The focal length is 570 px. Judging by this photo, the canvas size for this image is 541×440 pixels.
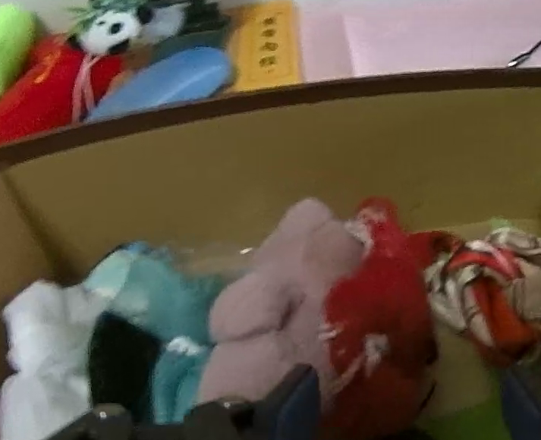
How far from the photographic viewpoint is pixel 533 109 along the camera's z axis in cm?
26.9

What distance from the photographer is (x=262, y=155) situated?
0.291m

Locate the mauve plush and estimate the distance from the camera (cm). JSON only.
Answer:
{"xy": [265, 312], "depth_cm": 19.9}

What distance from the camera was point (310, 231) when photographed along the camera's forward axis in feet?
0.784

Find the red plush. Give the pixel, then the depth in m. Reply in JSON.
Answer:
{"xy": [375, 328], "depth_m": 0.188}

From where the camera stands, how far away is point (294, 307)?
21.4cm

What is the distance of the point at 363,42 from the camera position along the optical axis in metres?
0.498

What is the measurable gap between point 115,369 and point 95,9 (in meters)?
0.388

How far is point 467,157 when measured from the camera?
11.49 inches

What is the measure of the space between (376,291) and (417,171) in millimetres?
122

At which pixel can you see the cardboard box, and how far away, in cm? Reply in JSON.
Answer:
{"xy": [45, 183], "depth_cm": 29.3}

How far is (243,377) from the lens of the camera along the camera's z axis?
18.0 centimetres

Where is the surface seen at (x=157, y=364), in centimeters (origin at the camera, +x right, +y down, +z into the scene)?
(-4.6, 5.5, 21.6)

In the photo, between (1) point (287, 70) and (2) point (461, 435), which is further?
(1) point (287, 70)

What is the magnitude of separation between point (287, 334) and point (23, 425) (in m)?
0.127

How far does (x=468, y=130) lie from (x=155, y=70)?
0.866 feet

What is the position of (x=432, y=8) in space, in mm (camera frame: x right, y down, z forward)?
(158, -221, 540)

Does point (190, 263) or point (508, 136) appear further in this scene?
point (190, 263)

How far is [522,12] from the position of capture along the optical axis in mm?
519
